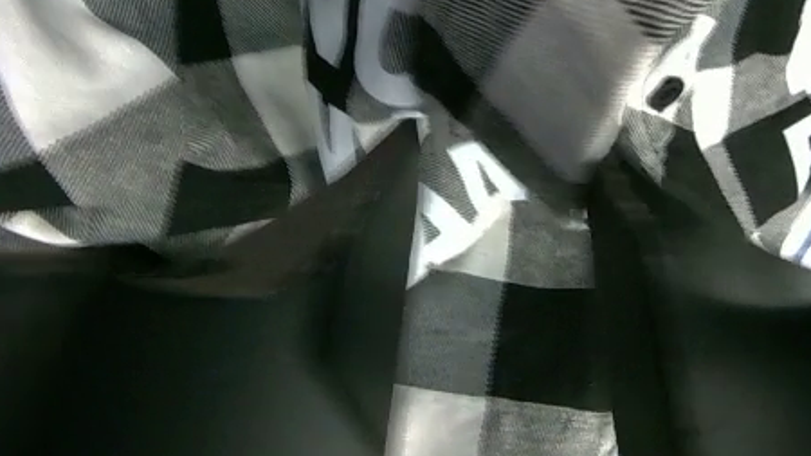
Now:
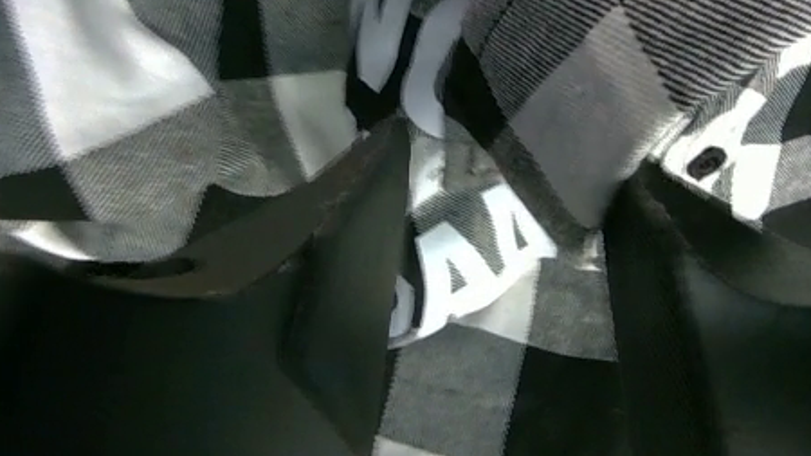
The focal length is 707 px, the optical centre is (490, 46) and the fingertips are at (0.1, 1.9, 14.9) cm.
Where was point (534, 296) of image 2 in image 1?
[509, 237]
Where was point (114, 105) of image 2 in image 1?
[81, 97]
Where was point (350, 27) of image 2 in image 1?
[301, 5]
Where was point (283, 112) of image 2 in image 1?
[248, 90]
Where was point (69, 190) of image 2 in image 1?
[51, 180]
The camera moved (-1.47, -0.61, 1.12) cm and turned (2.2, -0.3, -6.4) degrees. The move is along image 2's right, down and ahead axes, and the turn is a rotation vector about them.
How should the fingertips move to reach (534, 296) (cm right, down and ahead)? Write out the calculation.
Match in image 1: (509, 237)
Lens distortion: small
With the camera's turn undone = (509, 237) rotated by (-2.2, 0.3, 6.4) degrees = (490, 268)
Disparity in x = 490 - 534 = -44 px
Pixels from centre = 490 - 490 = 0 px
Depth = (focal length * move right - pixels from centre * move ahead) / disparity = (707 * (-1.47) - 0 * 1.12) / (-44) = (-1039.29 - 0) / (-44) = -1039.29 / (-44) = 23.6 cm
Right of the camera = (x - centre x) * depth / focal length = (534 - 490) * 23.6 / 707 = 1.5 cm
Down from the camera = (y - centre y) * depth / focal length = (296 - 46) * 23.6 / 707 = 8.3 cm
Offset = (right, down, depth) - fingertips = (1.5, 8.3, 23.6) - (0.1, 1.9, 14.9) = (1.4, 6.4, 8.7) cm
Would closing now pinch that exact spot? no
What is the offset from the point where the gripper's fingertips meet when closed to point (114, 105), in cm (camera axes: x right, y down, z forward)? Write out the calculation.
Match in image 1: (81, 97)
Lens distortion: small
With the camera's turn undone = (81, 97) rotated by (-2.2, 0.3, 6.4) degrees = (80, 78)
Disparity in x = 80 - 114 = -34 px
Pixels from centre = 80 - 490 = -410 px
Depth = (focal length * move right - pixels from centre * move ahead) / disparity = (707 * (-1.47) - (-410) * 1.12) / (-34) = (-1039.29 - (-459.2)) / (-34) = -580.09 / (-34) = 17.1 cm
Right of the camera = (x - centre x) * depth / focal length = (114 - 490) * 17.1 / 707 = -9.1 cm
Down from the camera = (y - centre y) * depth / focal length = (105 - 46) * 17.1 / 707 = 1.4 cm
Offset = (right, down, depth) - fingertips = (-9.1, 1.4, 17.1) - (0.1, 1.9, 14.9) = (-9.2, -0.5, 2.2) cm
Would closing now pinch that exact spot? no
